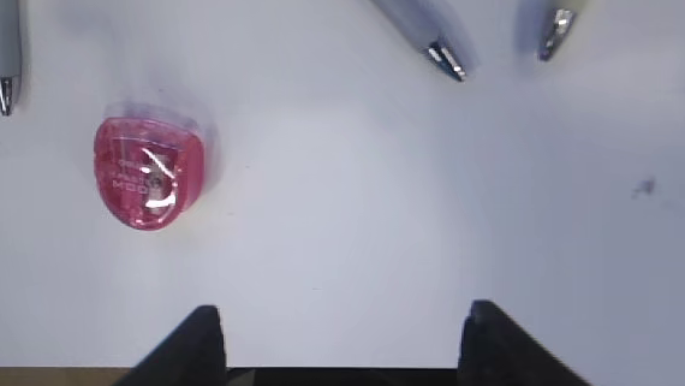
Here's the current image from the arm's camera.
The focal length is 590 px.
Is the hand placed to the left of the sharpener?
no
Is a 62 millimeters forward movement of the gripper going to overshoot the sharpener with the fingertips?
no
